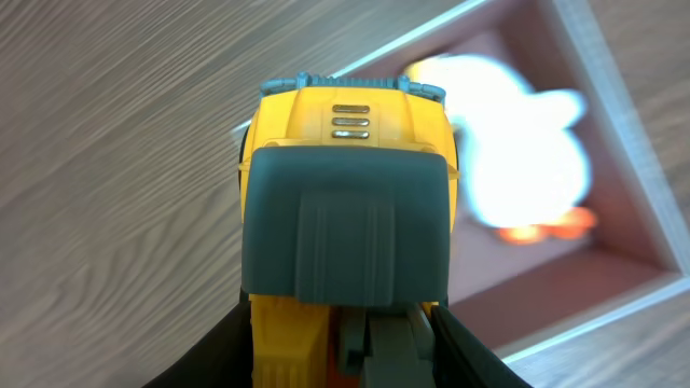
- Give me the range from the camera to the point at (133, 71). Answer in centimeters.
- Roughly 29.6 centimeters
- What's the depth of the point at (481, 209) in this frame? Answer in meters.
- Roughly 0.223 meters
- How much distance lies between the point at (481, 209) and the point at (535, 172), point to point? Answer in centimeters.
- Roughly 3.9 centimeters
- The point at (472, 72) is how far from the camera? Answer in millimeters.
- Roughly 218 millimeters
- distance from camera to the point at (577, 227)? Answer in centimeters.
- Roughly 25.4 centimeters
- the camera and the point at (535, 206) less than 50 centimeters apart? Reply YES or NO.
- YES
